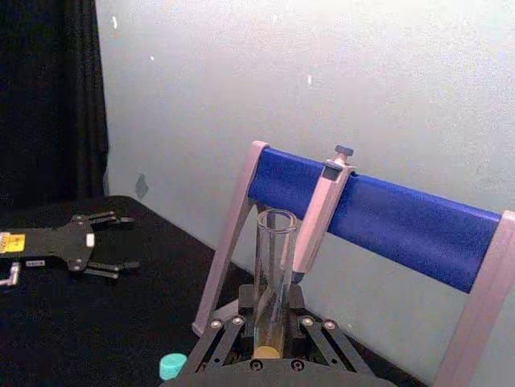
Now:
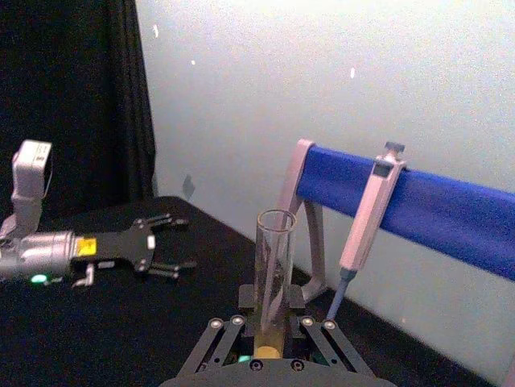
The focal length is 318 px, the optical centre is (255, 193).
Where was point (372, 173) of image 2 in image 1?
[322, 176]
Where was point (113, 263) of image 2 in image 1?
[43, 261]
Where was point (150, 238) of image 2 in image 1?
[90, 236]
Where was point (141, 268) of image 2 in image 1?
[76, 268]
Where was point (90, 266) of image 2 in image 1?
[15, 264]
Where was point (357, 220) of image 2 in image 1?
[306, 222]
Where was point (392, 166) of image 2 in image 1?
[341, 169]
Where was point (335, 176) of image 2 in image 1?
[287, 178]
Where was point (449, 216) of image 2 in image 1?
[392, 221]
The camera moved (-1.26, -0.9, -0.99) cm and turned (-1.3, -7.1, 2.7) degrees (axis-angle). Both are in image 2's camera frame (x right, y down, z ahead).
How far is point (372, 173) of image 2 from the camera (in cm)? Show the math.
Match in image 1: (322, 176)
Lens distortion: small
With the camera's turn undone = (322, 176) rotated by (1.3, 7.1, -2.7) degrees = (364, 164)
Disparity in y = 164 - 173 = -9 px, too small to triangulate
Depth ≈ 31.5 cm
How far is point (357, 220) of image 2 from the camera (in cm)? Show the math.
Match in image 1: (306, 222)
Lens distortion: small
With the camera's turn undone = (306, 222) rotated by (1.3, 7.1, -2.7) degrees = (349, 212)
Disparity in x = 349 - 357 = -8 px, too small to triangulate
Depth ≈ 32.5 cm
